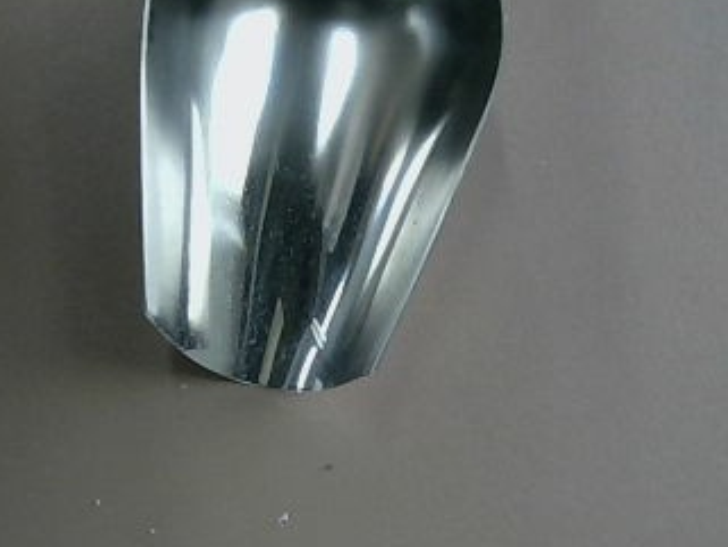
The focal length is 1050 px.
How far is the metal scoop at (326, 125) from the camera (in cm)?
28.9
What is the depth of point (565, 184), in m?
0.32
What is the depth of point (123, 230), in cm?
32.1
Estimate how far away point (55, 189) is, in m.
0.32
